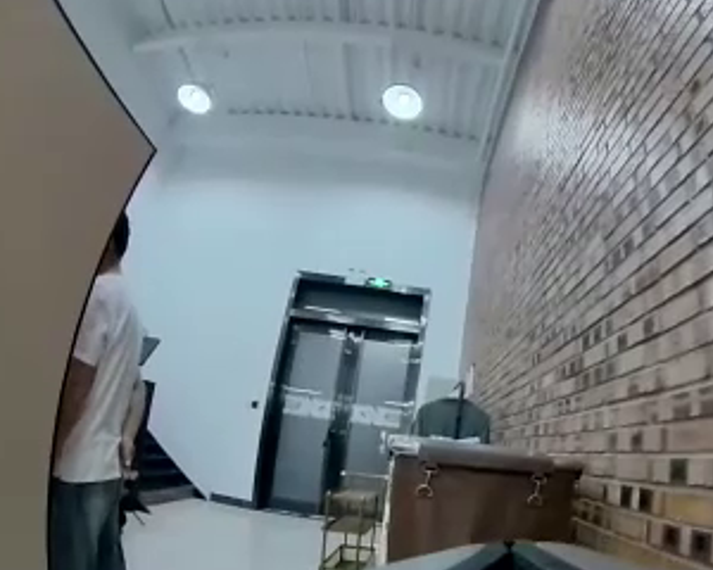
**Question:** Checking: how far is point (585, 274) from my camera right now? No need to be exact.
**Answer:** ~38 inches

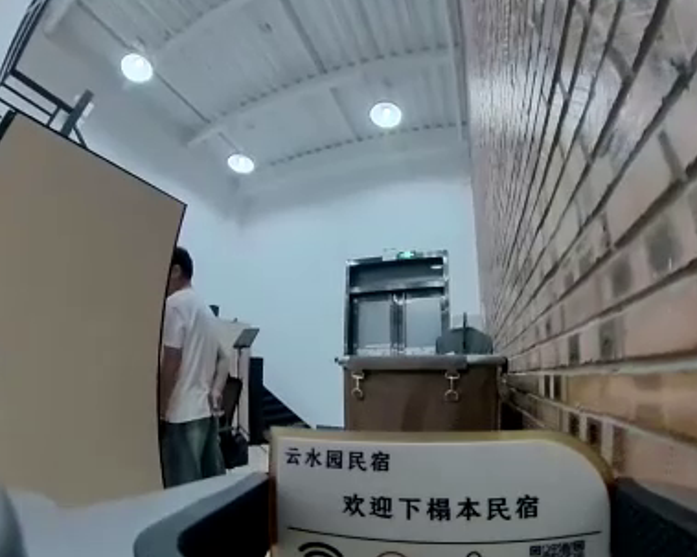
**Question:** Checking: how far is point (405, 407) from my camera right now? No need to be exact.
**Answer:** ~22 inches

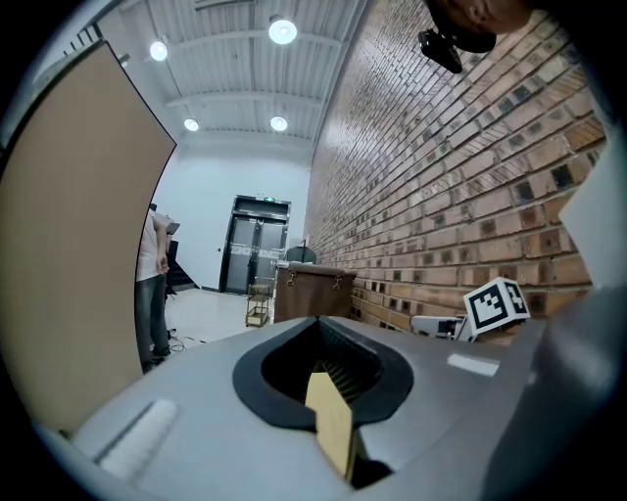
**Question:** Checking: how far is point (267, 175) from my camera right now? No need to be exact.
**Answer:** ~176 inches

